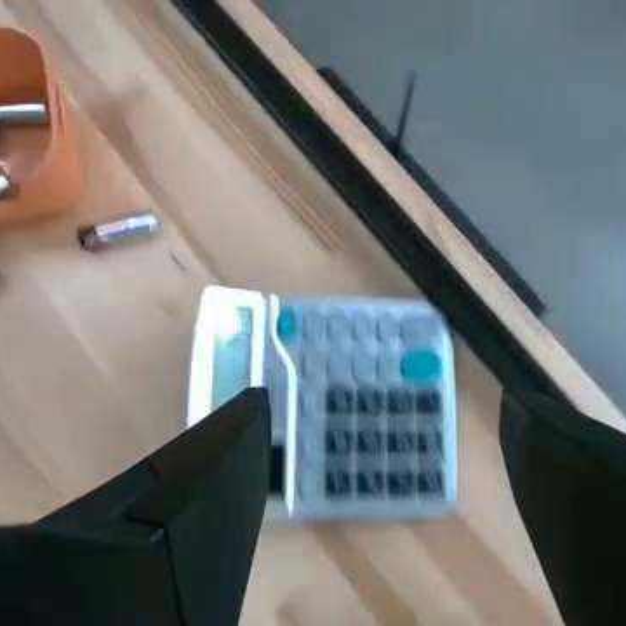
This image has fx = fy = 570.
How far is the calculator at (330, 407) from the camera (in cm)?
31.2
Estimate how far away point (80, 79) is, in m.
0.388
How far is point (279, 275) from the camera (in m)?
0.354
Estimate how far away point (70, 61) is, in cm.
39.1
